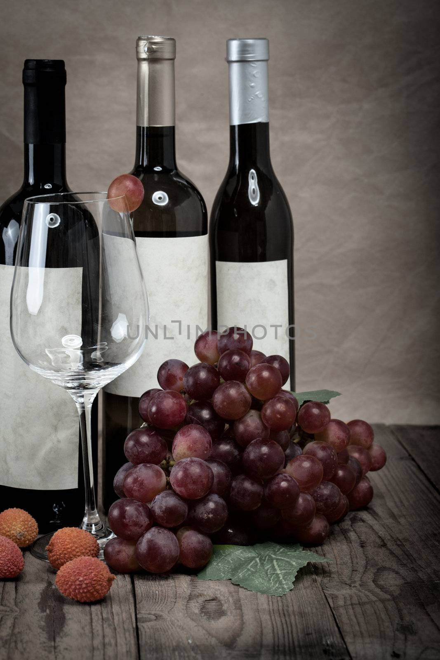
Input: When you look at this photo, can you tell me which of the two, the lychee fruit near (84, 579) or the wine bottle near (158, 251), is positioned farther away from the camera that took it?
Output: the wine bottle
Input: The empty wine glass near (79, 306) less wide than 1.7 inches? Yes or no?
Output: no
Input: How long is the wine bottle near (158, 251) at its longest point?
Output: 12.4 inches
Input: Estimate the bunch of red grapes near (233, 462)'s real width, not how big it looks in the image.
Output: 6.4 inches
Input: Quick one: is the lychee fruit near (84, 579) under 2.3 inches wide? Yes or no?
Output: yes
